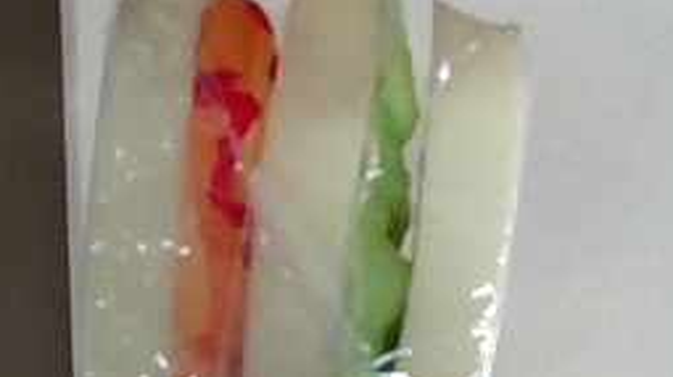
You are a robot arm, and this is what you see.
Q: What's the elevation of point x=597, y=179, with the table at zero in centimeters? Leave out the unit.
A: 0.0
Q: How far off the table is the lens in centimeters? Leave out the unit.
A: 19.6
